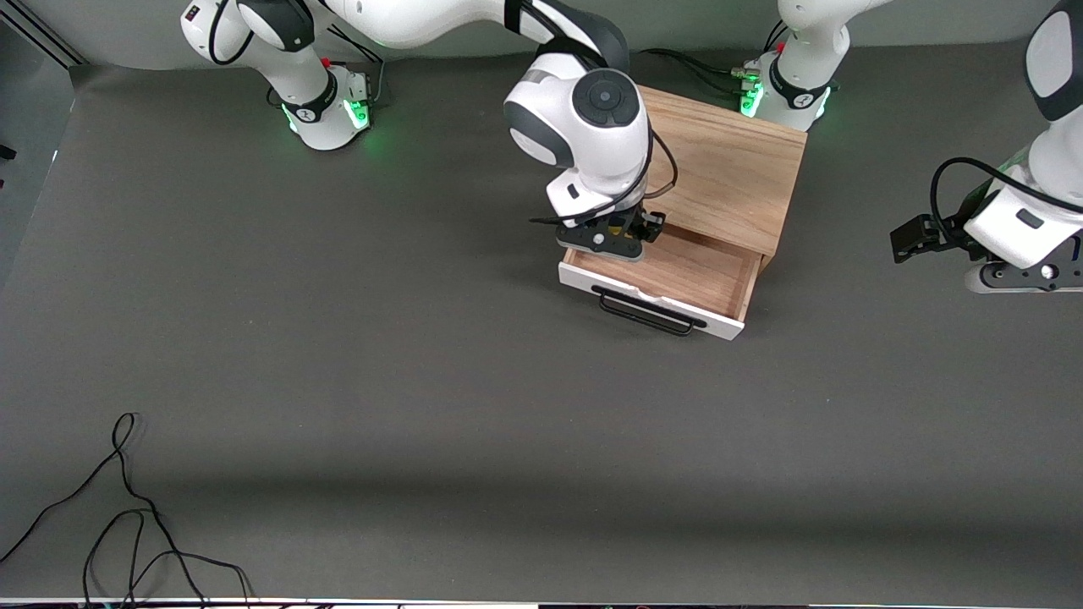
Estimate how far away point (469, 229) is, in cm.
118.2
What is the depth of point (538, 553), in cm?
95.6
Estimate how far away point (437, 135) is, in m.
1.266
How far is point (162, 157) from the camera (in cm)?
128.6
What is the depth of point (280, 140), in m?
1.283
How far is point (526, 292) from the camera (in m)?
1.128
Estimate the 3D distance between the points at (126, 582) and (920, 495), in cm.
136.6
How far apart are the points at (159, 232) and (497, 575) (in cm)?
102.4
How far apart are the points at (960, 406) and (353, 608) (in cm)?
113.6
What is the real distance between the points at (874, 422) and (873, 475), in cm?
9.5
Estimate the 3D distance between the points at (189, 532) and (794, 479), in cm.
107.9
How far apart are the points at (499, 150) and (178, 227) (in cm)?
72.8
